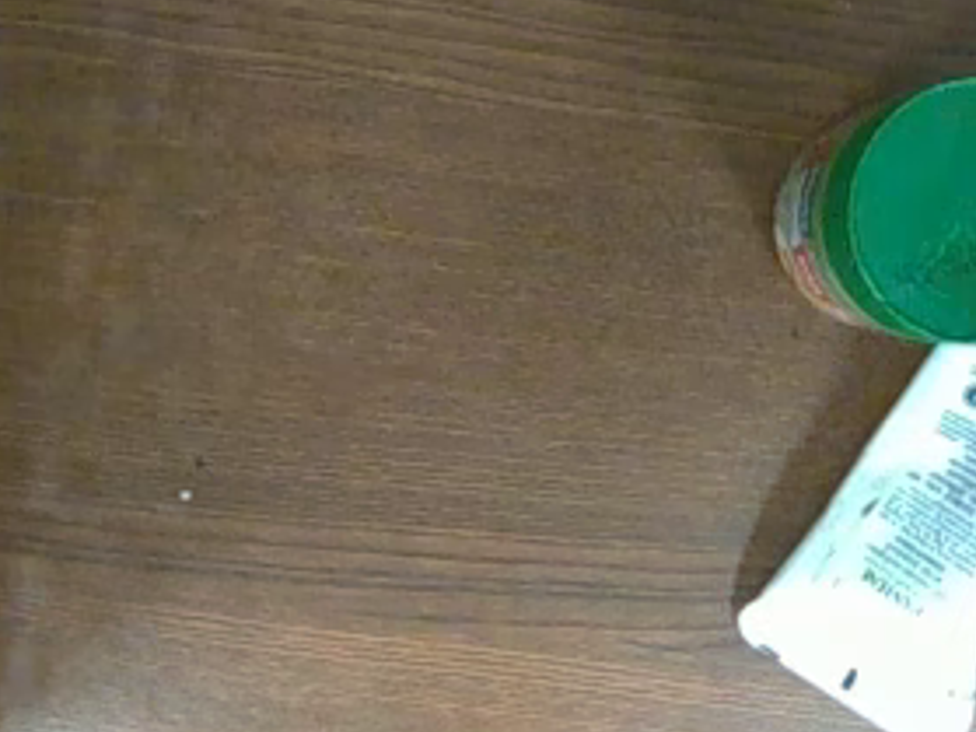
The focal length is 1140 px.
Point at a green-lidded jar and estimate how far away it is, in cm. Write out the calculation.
Position in the image: (949, 197)
Edges: (946, 85), (946, 341)
Size in pixels = 341 − 85 = 256 px
True size ≈ 6.2 cm
Distance from the camera = focal length × true size ÷ size in pixels = 1140 × 6.2 ÷ 256 = 27.6 cm
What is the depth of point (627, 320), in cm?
36.4
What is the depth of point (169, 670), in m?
0.379
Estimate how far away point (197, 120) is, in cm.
36.0
